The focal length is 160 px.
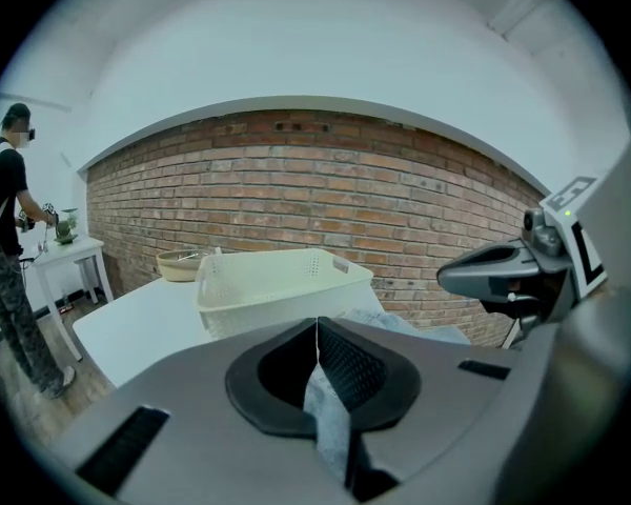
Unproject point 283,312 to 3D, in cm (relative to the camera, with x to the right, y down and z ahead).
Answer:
(-5.0, 9.6, 24.0)

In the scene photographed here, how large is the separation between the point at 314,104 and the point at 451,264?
0.652 metres

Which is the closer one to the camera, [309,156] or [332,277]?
[332,277]

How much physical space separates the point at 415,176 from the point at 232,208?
816 mm

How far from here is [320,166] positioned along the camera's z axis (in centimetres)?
58.7

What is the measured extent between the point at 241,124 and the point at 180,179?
42.0 centimetres

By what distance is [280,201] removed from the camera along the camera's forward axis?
0.629 meters

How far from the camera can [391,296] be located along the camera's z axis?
2.320ft

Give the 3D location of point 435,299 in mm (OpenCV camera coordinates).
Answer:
(630, 252, 703)

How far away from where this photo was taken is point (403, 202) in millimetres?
602

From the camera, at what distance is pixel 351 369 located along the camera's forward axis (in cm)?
7.2

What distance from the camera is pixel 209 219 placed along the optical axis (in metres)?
0.662

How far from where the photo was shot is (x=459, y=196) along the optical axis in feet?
1.883

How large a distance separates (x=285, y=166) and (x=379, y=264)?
1.900 ft

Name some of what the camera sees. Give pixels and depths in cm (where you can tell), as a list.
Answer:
- person [8, 243]
- basket [271, 289]: 48.2 cm

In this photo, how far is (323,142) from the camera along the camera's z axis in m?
0.560

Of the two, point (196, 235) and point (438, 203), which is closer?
point (438, 203)
